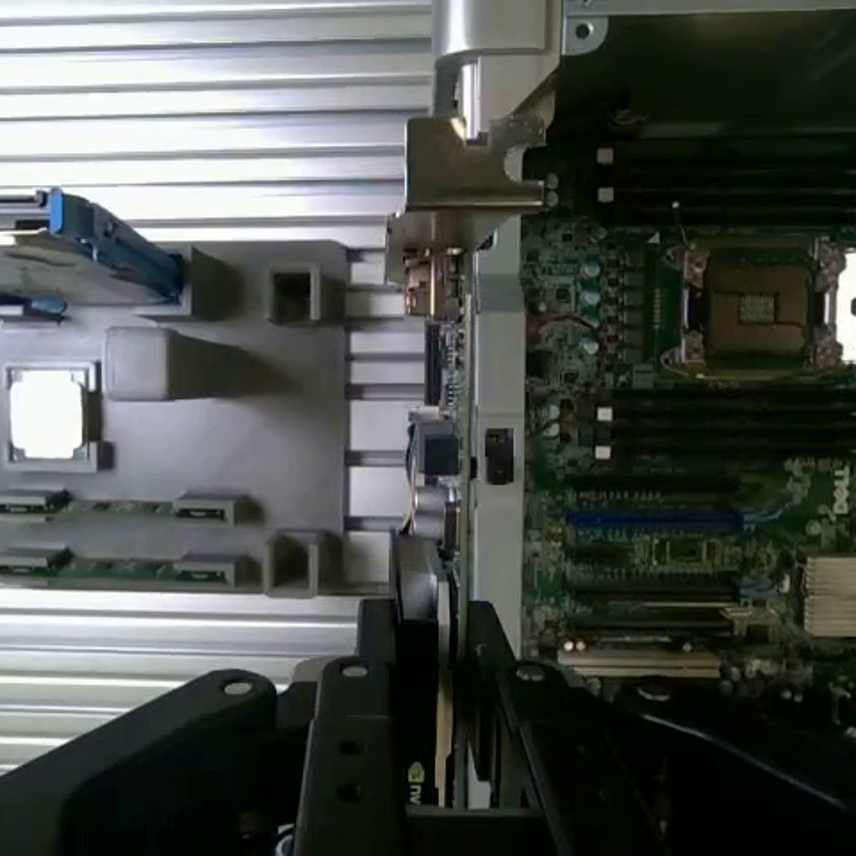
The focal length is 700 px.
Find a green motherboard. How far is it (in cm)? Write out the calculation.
Pixel: (737, 295)
Edges: (733, 139), (733, 687)
Size in pixels = 687 - 139 = 548 px
Actual size ≈ 30.0 cm
Depth = focal length × actual size / size in pixels = 700 × 30.0 / 548 = 38.3 cm
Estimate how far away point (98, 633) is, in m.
0.44
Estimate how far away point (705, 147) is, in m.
0.38
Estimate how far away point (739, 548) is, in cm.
38.9
